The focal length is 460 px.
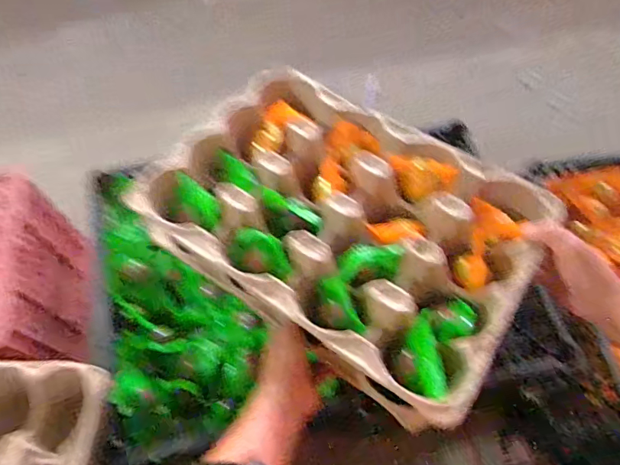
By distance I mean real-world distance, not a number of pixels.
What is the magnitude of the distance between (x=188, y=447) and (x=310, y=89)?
48.0cm

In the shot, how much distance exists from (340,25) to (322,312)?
1.224 metres

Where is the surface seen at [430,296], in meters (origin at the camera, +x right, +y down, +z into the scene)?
(0.129, 0.068, 0.483)

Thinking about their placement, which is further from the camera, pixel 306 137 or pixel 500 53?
pixel 500 53

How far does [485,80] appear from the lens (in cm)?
136.9

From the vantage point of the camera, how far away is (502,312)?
42.4 centimetres

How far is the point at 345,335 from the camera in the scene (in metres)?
0.417

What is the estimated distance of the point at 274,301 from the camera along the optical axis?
0.439 meters

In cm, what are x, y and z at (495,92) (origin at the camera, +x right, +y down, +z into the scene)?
(56.0, -42.5, 136.2)

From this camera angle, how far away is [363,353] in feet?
1.338

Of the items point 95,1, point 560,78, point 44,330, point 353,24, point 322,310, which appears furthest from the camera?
point 95,1

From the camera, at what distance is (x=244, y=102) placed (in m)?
0.580

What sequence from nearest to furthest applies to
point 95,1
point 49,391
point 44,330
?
point 49,391, point 44,330, point 95,1

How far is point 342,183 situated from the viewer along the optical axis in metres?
0.548

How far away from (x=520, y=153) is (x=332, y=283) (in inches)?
44.05

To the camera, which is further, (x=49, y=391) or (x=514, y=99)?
(x=514, y=99)

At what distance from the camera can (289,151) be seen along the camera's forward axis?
0.564 meters

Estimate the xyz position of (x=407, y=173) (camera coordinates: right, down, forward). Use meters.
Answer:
(0.115, -0.069, 0.532)

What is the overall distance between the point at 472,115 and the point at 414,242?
3.813 ft

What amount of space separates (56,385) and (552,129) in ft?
4.088

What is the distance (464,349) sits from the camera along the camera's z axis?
0.407 metres

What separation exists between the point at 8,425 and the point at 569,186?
86.4cm

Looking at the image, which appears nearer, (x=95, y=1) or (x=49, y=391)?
(x=49, y=391)
